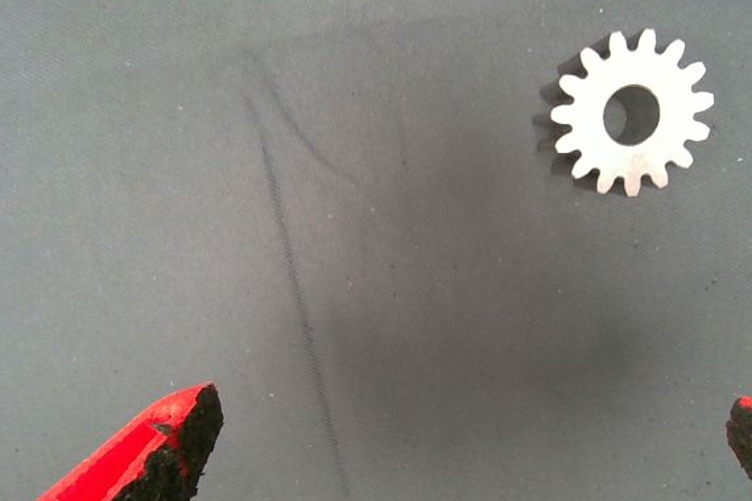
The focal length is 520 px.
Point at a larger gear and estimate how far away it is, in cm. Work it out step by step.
Pixel: (639, 67)
Edge pixels: (554, 120), (710, 106)
Size in the image = √((710 - 554)² + (120 - 106)²) = 157 px
Physical size ≈ 4.8 cm
Depth = focal length × physical size / size in the image = 520 × 4.8 / 157 = 15.9 cm
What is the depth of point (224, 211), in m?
0.17
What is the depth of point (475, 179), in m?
0.17
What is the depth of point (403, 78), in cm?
16.2
